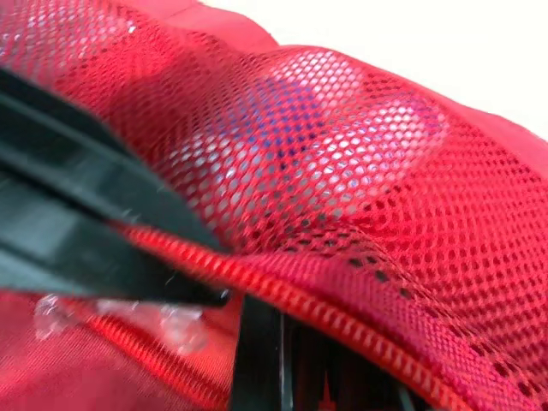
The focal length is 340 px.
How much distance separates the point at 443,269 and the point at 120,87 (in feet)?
0.374

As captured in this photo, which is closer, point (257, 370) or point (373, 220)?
point (257, 370)

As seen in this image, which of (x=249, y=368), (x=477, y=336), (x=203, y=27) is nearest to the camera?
(x=249, y=368)

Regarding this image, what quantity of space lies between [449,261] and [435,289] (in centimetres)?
1.1

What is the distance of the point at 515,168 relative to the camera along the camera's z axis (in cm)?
11.7

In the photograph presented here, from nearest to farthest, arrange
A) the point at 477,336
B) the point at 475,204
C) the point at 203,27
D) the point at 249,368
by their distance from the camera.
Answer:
the point at 249,368 < the point at 477,336 < the point at 475,204 < the point at 203,27

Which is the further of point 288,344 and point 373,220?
point 373,220

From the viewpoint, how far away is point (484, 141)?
11.9 centimetres

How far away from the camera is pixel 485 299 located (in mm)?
87

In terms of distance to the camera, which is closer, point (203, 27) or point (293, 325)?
point (293, 325)

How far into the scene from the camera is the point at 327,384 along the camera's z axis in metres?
0.066

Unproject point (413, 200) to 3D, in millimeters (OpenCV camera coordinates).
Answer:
(39, -2, 94)

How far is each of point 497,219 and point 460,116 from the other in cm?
4.1

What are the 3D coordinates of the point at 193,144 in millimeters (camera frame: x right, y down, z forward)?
(-23, -18, 96)

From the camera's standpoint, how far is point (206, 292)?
67mm

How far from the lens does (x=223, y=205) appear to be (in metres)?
0.084

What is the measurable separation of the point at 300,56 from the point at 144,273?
0.328 ft

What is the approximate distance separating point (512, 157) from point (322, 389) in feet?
0.357

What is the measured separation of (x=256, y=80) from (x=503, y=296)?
10.0 cm

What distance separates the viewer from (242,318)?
0.061 m

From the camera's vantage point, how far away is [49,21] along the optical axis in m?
0.122

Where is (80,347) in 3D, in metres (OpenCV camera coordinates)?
(-0.056, 0.041, 0.096)

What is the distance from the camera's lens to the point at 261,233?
0.084 metres
